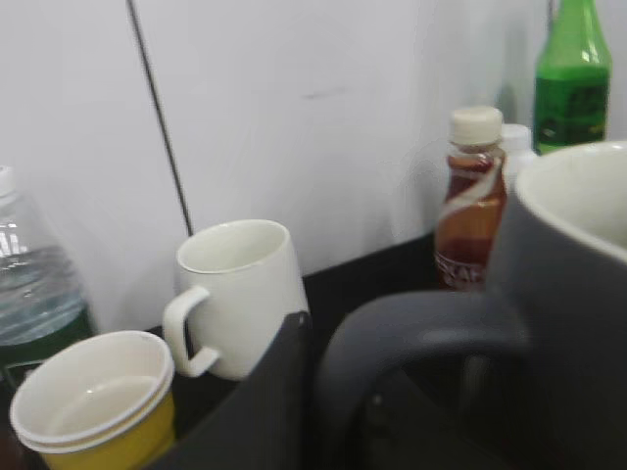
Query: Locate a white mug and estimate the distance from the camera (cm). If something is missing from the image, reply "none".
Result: (241, 294), 32.1 cm
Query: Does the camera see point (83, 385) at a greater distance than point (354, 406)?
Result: yes
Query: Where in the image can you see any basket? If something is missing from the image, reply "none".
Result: none
